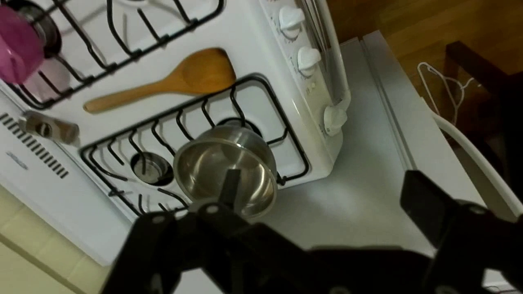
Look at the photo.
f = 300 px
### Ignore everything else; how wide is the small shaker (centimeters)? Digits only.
4.3

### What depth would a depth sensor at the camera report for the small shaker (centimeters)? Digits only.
58.2

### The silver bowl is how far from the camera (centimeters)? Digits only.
54.2

